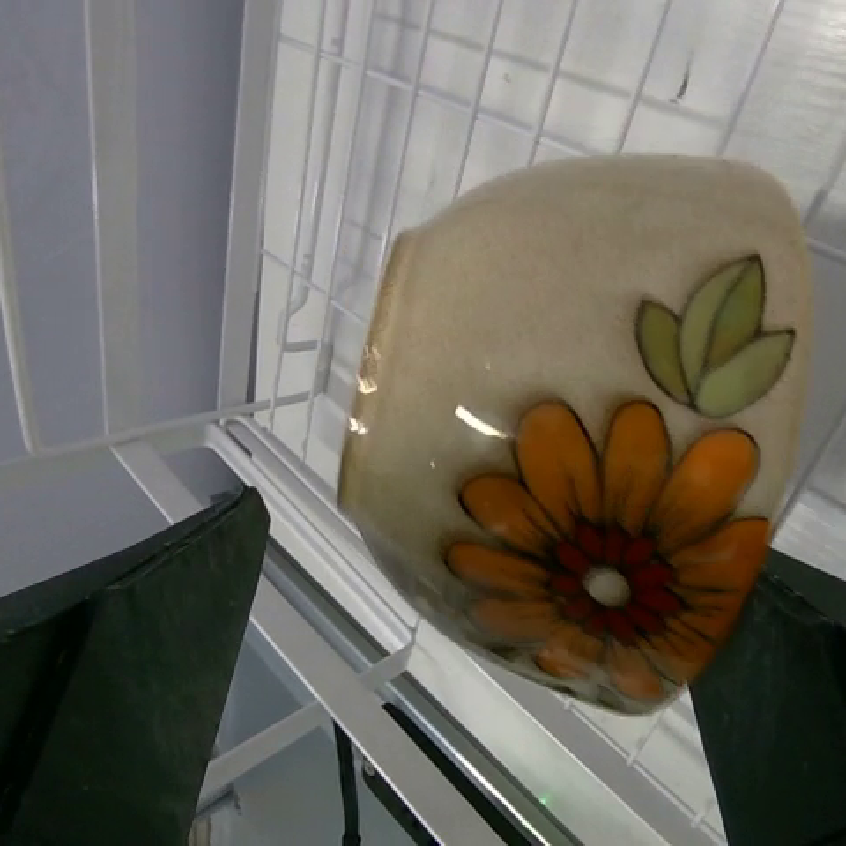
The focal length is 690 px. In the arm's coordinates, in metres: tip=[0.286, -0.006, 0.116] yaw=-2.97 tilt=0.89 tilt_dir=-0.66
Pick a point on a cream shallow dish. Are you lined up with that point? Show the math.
Cream shallow dish: pixel (578, 439)
Where the gripper would land if it went straight down: (686, 413)
Error right in the picture ~ 0.049 m (measured in the arm's xy plane; from this camera angle, the point appears left of the landing spot)
Error up in the picture ~ 0.033 m (measured in the arm's xy plane; from this camera angle, the point appears below the landing spot)
Picture right, in the arm's axes = (cos(yaw), sin(yaw)) = (cos(-2.97), sin(-2.97)) = (-0.985, -0.171)
Picture up, in the arm's axes = (-sin(yaw), cos(yaw)) = (0.171, -0.985)
Move = error right * picture right + error up * picture up = 0.049 * (-0.985, -0.171) + 0.033 * (0.171, -0.985) = (-0.043, -0.041) m
Target = tip + move = (0.286, -0.006) + (-0.043, -0.041) = (0.243, -0.047) m
Length of the move = sqrt((-0.043)**2 + (-0.041)**2) = 0.059 m
Lined up (within 0.02 m)? 0.059 >= 0.02, so no
